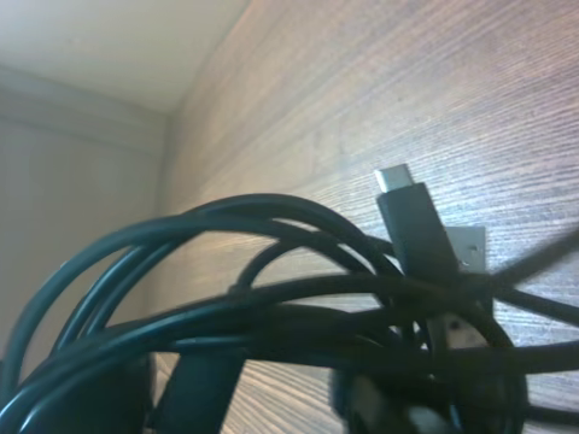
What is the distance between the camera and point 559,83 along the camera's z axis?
8.05 inches

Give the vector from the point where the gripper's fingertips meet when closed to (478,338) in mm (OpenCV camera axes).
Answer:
(57, -4, 9)

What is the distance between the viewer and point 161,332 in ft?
0.270

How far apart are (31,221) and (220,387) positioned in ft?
2.759

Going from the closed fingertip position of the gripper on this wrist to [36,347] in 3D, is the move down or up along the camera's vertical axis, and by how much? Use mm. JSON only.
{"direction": "down", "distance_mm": 223}

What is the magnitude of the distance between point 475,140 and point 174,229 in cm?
20.0

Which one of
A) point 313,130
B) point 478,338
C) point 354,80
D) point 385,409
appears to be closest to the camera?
point 385,409

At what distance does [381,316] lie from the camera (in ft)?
0.314

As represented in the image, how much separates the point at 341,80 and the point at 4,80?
2.602ft

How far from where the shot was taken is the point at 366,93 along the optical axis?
32.6 centimetres

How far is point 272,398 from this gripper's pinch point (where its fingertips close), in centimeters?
30.3

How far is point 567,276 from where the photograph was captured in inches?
7.39

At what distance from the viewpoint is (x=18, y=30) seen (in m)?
0.652

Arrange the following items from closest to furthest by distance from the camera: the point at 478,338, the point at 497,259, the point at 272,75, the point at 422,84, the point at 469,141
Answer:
1. the point at 478,338
2. the point at 497,259
3. the point at 469,141
4. the point at 422,84
5. the point at 272,75

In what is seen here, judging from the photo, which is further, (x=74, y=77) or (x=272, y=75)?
(x=74, y=77)

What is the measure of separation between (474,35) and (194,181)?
0.508m

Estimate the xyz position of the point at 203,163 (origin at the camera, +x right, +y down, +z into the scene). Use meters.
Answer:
(-0.146, -0.091, 0.648)

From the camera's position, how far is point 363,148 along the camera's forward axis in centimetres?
31.7

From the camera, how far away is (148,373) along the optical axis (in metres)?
0.089

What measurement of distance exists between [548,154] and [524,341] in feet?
0.299

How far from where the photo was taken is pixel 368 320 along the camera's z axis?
0.094 meters

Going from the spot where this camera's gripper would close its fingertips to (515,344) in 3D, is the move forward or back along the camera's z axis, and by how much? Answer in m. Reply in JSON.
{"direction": "forward", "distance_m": 0.105}

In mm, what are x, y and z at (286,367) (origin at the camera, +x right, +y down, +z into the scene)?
(-4, 136, 356)

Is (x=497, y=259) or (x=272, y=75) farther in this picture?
(x=272, y=75)

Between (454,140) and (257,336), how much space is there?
20.7 centimetres

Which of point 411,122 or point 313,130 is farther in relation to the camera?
point 313,130

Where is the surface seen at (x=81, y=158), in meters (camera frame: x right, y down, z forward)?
(-0.462, -0.130, 0.823)
